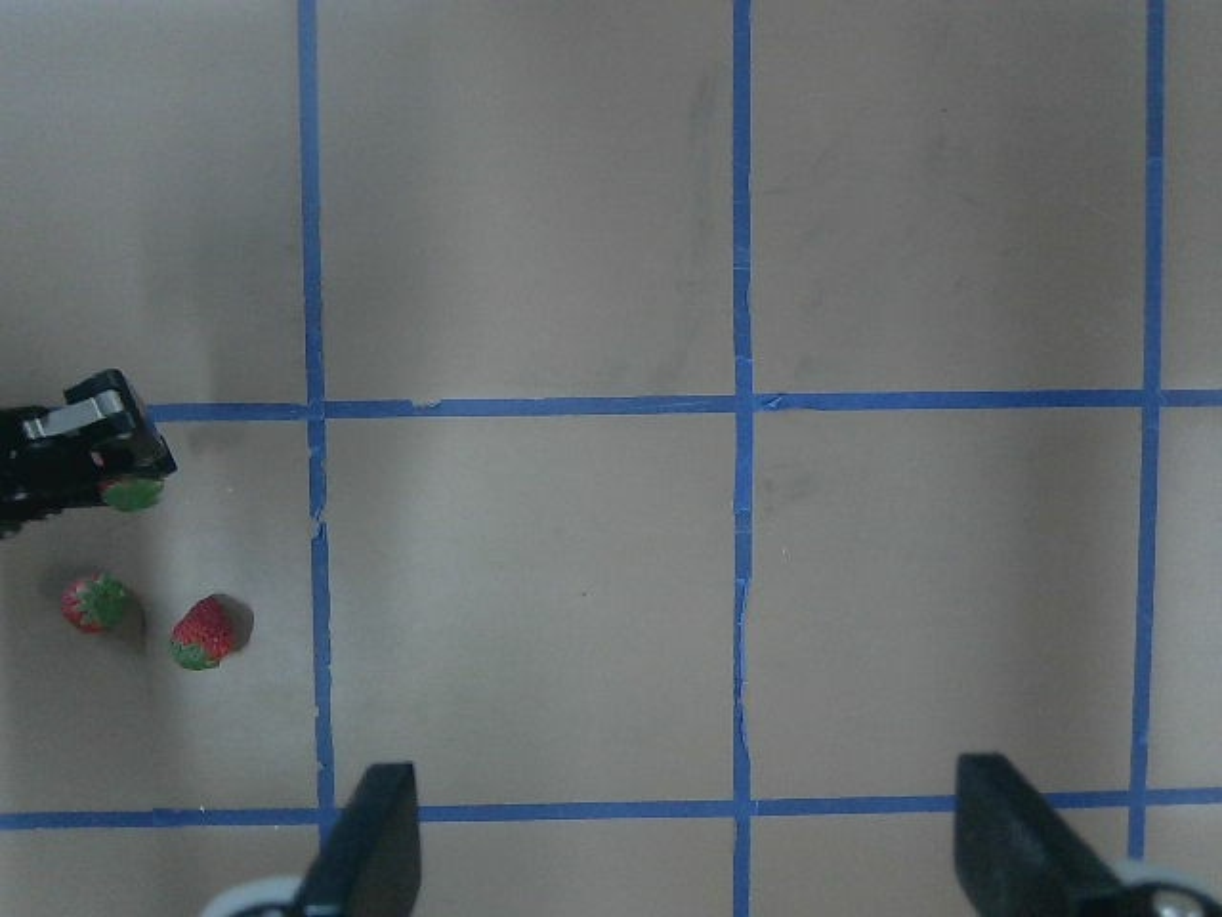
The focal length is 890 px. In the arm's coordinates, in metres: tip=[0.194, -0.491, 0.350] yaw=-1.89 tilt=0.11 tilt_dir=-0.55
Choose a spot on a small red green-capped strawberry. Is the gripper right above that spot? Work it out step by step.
Small red green-capped strawberry: pixel (201, 639)
Where the gripper would land: (627, 563)
Offset right in the image ≈ -0.235 m
Offset up in the image ≈ -0.032 m
Image right, in the arm's axes = (cos(yaw), sin(yaw)) = (cos(-1.89), sin(-1.89)) = (-0.314, -0.949)
Image up, in the arm's axes = (-sin(yaw), cos(yaw)) = (0.949, -0.314)
Move = offset right * image right + offset up * image up = -0.235 * (-0.314, -0.949) + (-0.032) * (0.949, -0.314) = (0.043, 0.233) m
New position = tip + move = (0.194, -0.491) + (0.043, 0.233) = (0.237, -0.258) m
Length of the move = sqrt(0.043^2 + 0.233^2) = 0.237 m
Lined up (within 0.02 m)? 0.237 >= 0.02, so no
